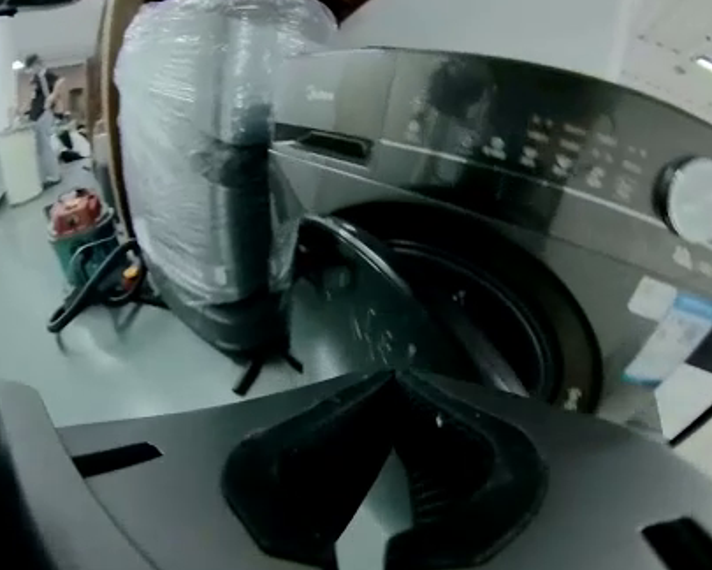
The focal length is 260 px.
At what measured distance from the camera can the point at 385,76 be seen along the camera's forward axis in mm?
204

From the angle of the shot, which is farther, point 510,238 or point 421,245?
point 421,245

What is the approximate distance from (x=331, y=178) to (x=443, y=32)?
1.56 m

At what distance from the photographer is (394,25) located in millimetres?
1146

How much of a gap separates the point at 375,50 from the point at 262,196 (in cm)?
54.1

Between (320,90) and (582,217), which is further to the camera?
(320,90)

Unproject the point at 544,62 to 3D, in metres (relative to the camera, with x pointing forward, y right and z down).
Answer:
(0.871, 0.958, -1.140)

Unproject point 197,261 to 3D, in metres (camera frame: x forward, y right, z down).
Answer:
(0.695, -0.439, -0.055)

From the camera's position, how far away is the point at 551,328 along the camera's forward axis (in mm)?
222

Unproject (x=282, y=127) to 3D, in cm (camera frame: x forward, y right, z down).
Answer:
(32.9, -10.9, -21.5)

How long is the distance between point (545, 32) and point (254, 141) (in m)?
1.53

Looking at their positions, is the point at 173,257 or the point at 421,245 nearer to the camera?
the point at 421,245

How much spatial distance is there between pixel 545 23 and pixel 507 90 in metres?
1.54

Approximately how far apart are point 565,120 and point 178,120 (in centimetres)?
74.5

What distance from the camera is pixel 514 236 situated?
0.663 feet

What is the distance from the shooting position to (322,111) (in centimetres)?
27.0

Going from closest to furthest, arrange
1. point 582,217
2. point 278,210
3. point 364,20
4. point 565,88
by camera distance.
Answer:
point 565,88 < point 582,217 < point 278,210 < point 364,20

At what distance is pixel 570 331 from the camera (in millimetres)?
212

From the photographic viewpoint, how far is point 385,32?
1.20 metres

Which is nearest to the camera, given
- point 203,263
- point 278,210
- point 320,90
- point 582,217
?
point 582,217

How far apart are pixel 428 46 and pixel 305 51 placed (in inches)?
43.44

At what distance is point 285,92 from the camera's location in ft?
0.98

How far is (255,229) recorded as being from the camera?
704mm
